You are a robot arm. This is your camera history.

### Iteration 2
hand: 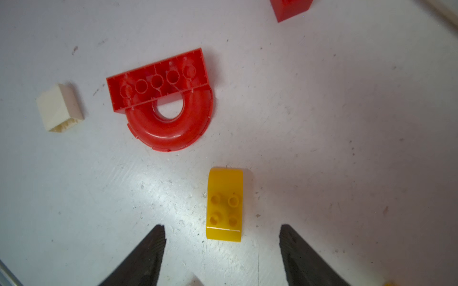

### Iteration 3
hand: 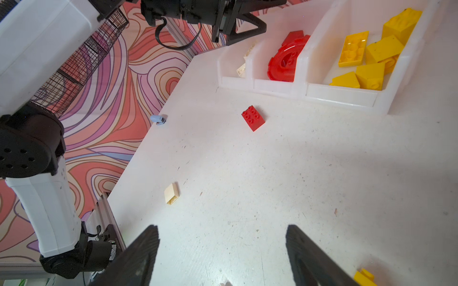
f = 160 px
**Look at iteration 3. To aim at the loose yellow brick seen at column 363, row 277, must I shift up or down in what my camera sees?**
down

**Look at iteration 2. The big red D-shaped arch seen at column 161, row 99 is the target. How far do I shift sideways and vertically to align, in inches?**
2.3 to the left; 2.1 up


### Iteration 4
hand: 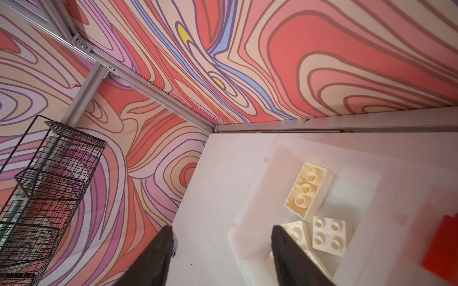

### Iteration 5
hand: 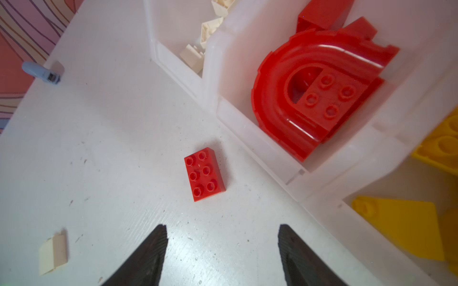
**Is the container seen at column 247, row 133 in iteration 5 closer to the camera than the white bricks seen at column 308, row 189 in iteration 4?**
yes

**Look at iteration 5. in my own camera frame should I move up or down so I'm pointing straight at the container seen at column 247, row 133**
up

